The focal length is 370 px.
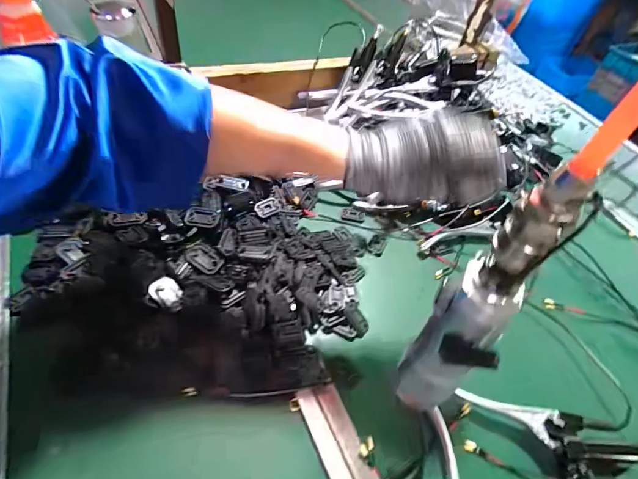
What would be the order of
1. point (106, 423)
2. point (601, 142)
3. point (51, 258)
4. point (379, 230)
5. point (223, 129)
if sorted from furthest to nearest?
1. point (379, 230)
2. point (51, 258)
3. point (106, 423)
4. point (223, 129)
5. point (601, 142)

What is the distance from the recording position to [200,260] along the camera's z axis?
17.16 inches

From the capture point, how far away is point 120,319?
40.0 cm

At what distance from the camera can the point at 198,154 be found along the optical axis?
30.6 cm

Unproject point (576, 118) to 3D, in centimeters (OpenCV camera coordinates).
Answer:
(63.0, -29.5, 89.8)

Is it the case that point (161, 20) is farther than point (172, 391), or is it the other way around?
point (161, 20)

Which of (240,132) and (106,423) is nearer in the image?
(240,132)

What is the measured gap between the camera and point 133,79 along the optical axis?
9.92 inches

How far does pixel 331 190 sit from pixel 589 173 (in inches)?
18.19

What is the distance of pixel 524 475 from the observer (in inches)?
14.22

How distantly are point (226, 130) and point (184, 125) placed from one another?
0.102 feet

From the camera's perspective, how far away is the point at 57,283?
41.2 centimetres

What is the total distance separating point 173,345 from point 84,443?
10.8 cm

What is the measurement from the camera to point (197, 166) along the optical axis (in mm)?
320

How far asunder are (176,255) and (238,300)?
0.093 metres

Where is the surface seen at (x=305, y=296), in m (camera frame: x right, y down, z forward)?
(-0.015, 0.066, 0.427)

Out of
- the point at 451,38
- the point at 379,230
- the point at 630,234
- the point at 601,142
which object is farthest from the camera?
the point at 451,38

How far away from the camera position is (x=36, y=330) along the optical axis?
0.387 m

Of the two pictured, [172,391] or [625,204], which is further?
[625,204]

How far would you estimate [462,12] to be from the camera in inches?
42.99

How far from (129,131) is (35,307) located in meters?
0.248

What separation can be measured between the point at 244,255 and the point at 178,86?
216 mm

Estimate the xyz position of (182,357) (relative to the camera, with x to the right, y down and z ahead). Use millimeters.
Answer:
(-142, 123, 382)
